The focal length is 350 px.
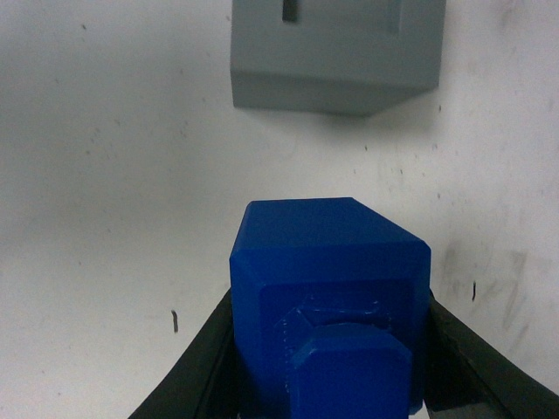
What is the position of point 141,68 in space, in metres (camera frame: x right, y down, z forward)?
(-0.083, -0.087, 0.206)

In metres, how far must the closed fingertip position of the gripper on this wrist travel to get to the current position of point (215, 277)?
0.14

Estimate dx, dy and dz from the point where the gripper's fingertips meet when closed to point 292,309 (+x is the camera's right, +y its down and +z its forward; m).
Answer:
(-0.005, -0.003, -0.031)

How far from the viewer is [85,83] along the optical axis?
0.668 feet

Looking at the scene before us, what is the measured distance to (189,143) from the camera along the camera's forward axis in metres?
0.21

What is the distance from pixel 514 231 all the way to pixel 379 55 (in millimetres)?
181

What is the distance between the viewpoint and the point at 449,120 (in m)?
0.23

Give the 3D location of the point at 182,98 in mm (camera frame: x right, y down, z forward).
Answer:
(-60, -70, 211)

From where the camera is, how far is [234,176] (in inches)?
8.65

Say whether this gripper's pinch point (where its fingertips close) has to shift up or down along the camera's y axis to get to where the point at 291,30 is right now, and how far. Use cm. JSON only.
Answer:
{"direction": "up", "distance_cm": 9.9}

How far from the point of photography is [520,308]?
0.836ft

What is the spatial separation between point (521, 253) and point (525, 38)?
0.15 metres

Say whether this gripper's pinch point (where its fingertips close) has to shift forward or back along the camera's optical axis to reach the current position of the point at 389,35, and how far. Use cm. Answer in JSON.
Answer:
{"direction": "forward", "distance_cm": 4.7}

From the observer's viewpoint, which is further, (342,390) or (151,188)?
(151,188)

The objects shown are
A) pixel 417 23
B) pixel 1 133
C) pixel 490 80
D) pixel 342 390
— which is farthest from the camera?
pixel 490 80

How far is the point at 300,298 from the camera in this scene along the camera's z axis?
6.9 cm

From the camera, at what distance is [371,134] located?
0.23m

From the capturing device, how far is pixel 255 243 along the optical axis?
3.00 inches

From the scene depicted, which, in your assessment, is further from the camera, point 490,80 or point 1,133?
point 490,80

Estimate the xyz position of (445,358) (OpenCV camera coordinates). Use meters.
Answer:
(0.036, 0.031, 0.074)

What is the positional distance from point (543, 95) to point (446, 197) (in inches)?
3.93

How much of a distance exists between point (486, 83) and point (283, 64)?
0.558 feet

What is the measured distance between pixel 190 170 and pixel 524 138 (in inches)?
9.08

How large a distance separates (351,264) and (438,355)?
0.03 meters

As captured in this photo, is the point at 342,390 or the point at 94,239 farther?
the point at 94,239

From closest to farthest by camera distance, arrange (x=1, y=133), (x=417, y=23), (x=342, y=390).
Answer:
(x=342, y=390)
(x=417, y=23)
(x=1, y=133)

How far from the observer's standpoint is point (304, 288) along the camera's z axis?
6.9 centimetres
